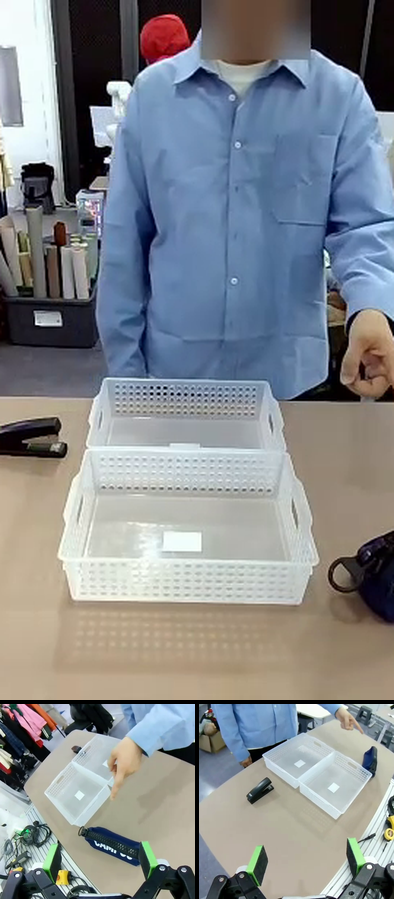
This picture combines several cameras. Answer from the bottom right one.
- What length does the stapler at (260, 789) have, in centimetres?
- 11.9 cm
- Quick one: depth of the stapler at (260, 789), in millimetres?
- 562 mm
